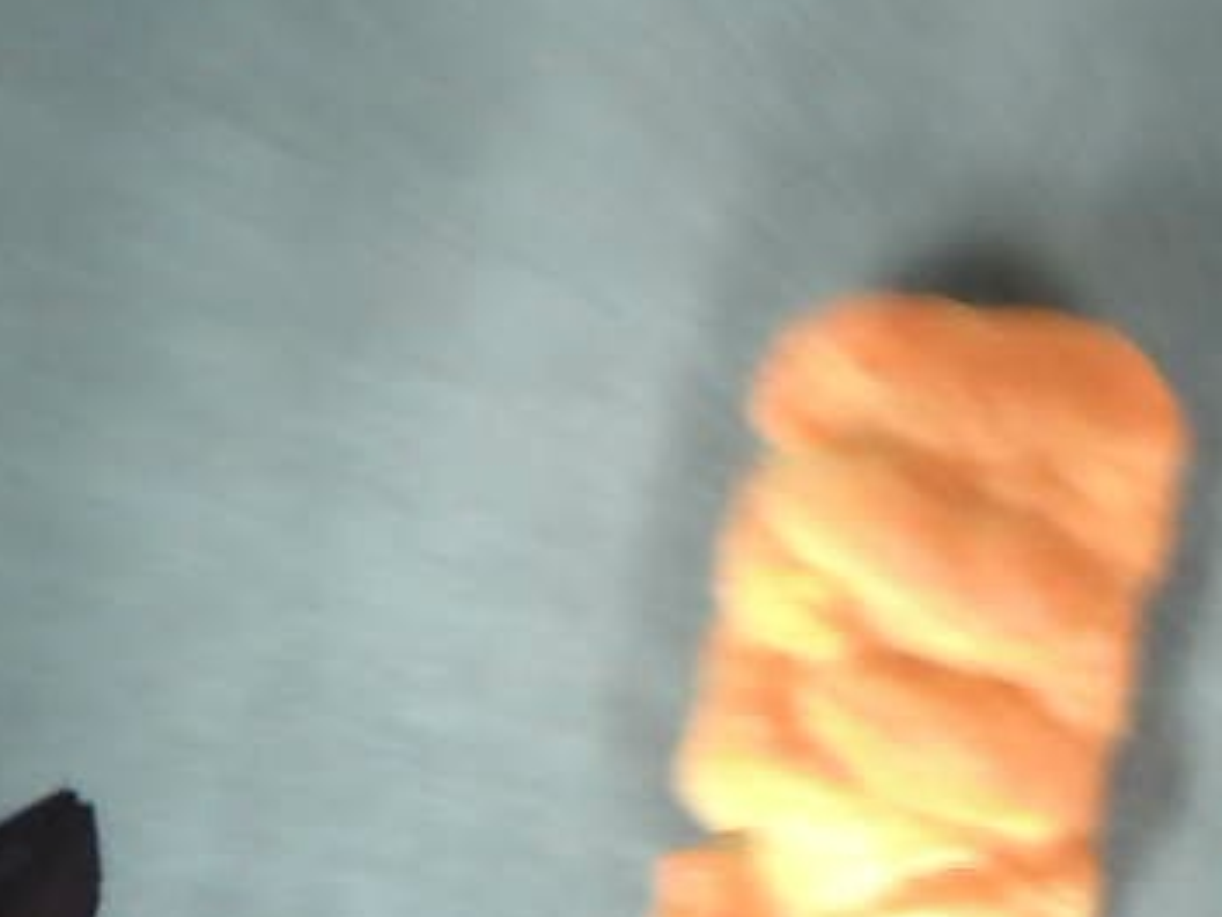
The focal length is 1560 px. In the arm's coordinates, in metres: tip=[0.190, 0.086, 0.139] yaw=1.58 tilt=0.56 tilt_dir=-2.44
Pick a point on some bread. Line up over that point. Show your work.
Bread: pixel (928, 689)
Where the gripper would land: (921, 719)
Error right in the picture ≈ 0.000 m
Error up in the picture ≈ 0.004 m
Picture right, in the arm's axes = (cos(yaw), sin(yaw)) = (cos(1.58), sin(1.58)) = (-0.009, 1.000)
Picture up, in the arm's axes = (-sin(yaw), cos(yaw)) = (-1.000, -0.009)
Move = error right × picture right + error up × picture up = 0.000 × (-0.009, 1.000) + 0.004 × (-1.000, -0.009) = (-0.004, 0.000) m
New position = tip + move = (0.190, 0.086) + (-0.004, 0.000) = (0.186, 0.086) m
Length of the move = √((-0.004)² + 0.000²) = 0.004 m
Already lined up (within 0.02 m)? 0.004 < 0.02, so yes
